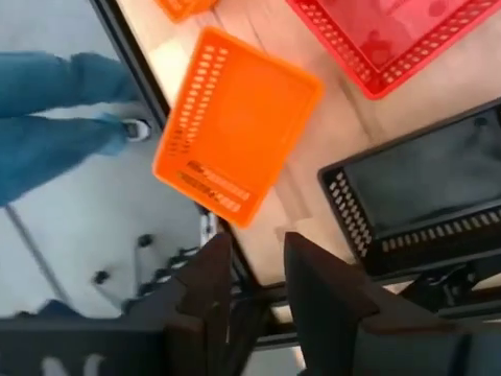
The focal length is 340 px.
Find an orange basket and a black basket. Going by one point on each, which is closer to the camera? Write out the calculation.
Orange basket: pixel (248, 97), depth ~ 34.2 cm
Black basket: pixel (446, 197), depth ~ 30.5 cm
Comparison: 30.5 < 34.2
Answer: black basket
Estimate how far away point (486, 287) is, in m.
0.319
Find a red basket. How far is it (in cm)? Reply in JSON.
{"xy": [383, 37], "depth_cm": 28.2}
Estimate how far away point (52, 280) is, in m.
1.893
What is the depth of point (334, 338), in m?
0.070
